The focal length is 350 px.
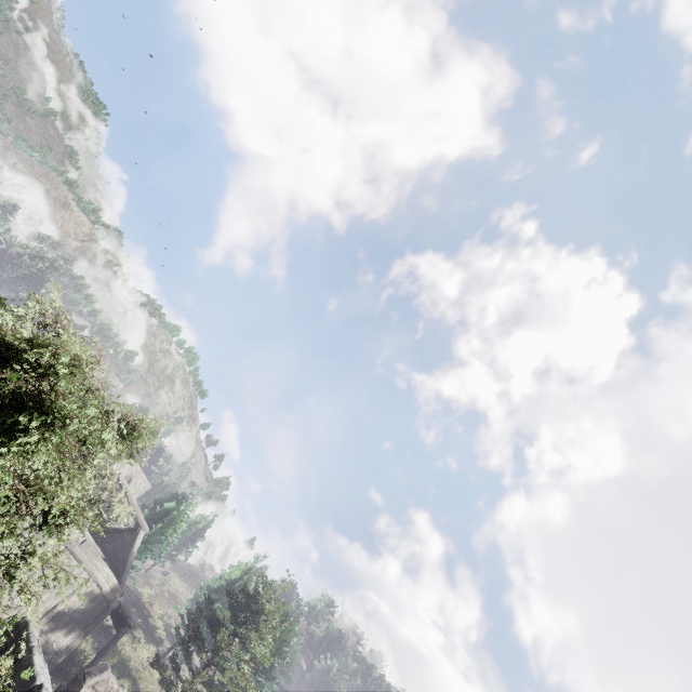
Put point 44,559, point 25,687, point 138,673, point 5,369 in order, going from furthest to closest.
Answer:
point 138,673 → point 25,687 → point 44,559 → point 5,369

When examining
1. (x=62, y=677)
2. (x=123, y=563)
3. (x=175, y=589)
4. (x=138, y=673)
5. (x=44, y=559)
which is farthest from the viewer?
(x=175, y=589)

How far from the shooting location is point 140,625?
35625 mm

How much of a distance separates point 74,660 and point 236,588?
1755cm

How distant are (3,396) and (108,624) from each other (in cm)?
3569

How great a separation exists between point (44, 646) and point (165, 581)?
54.4m

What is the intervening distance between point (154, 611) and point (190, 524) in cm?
1549

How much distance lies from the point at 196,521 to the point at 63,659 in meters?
43.0

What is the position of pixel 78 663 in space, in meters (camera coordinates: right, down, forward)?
(-15.80, 18.73, 20.42)

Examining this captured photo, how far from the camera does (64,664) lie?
1972cm

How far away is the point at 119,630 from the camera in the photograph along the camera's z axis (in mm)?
20562

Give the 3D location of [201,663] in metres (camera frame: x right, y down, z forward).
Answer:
(-14.48, 31.84, 34.72)

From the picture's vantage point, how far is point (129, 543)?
24.2 m

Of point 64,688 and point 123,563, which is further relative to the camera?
point 123,563

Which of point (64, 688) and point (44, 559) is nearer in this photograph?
point (44, 559)

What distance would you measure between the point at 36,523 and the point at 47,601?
18.9 metres

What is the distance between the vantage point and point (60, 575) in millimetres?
18250

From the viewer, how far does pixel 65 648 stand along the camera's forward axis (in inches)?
728

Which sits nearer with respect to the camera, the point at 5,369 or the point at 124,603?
the point at 5,369

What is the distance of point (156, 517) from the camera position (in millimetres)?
31812

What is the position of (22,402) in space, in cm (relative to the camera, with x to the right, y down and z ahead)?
(-433, 76, 462)

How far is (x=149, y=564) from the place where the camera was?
61.8 metres

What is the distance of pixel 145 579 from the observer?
163 ft
